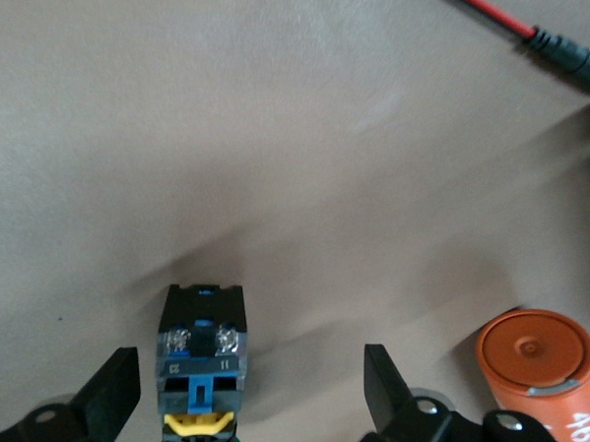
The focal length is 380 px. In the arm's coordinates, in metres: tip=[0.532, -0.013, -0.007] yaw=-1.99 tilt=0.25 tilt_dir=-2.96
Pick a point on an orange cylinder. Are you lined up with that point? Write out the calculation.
Orange cylinder: at (532, 350)
Where the gripper would land: (253, 347)
Offset right in the picture ~ 0.121 m
Offset up in the picture ~ -0.003 m
Picture right, in the arm's axes = (cos(yaw), sin(yaw)) = (cos(-1.99), sin(-1.99)) = (-0.407, -0.913)
Picture up, in the arm's axes = (-sin(yaw), cos(yaw)) = (0.913, -0.407)
Move = offset right * picture right + offset up * picture up = 0.121 * (-0.407, -0.913) + (-0.003) * (0.913, -0.407) = (-0.052, -0.109) m
Goal = tip + move = (0.532, -0.013) + (-0.052, -0.109) = (0.480, -0.122) m
Distance to move = sqrt((-0.052)**2 + (-0.109)**2) = 0.121 m
Lined up (within 0.02 m)? 0.121 >= 0.02, so no
